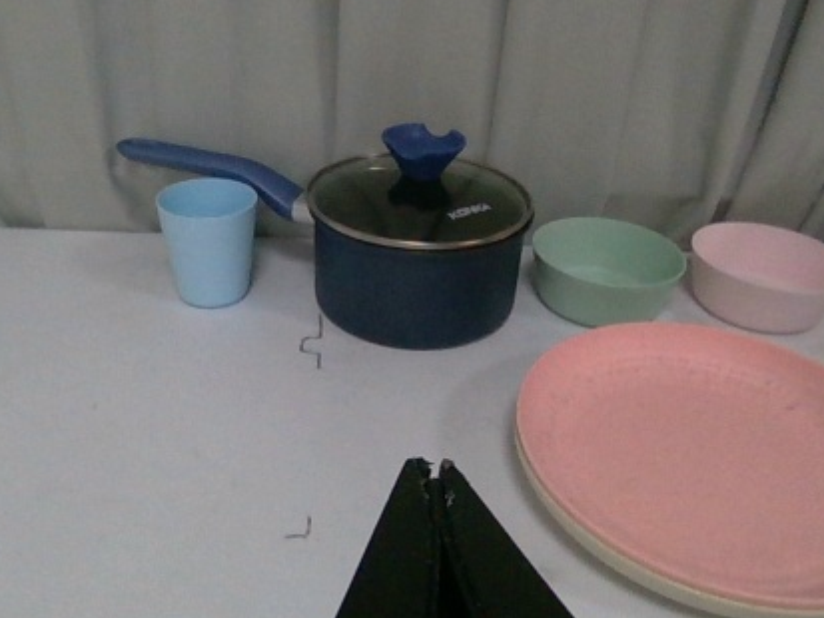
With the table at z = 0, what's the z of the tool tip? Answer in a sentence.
The tool tip's height over the table is 26.4 centimetres.

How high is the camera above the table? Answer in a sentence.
The lens's height over the table is 33.5 centimetres.

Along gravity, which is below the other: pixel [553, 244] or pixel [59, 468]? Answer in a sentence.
Of pixel [553, 244] and pixel [59, 468], pixel [59, 468] is lower.

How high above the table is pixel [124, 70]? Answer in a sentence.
Measured up from the table, pixel [124, 70] is at 15.6 centimetres.

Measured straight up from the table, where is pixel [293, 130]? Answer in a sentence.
Measured up from the table, pixel [293, 130] is at 11.0 centimetres.

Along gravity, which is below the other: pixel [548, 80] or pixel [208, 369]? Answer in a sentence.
The one that's lower is pixel [208, 369].

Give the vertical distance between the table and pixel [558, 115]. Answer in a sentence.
Relative to the table, the height of pixel [558, 115] is 12.8 centimetres.

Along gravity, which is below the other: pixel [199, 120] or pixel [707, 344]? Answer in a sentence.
The one that's lower is pixel [707, 344].

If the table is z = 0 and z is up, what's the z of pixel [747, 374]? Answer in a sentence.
Pixel [747, 374] is 1.9 centimetres above the table.

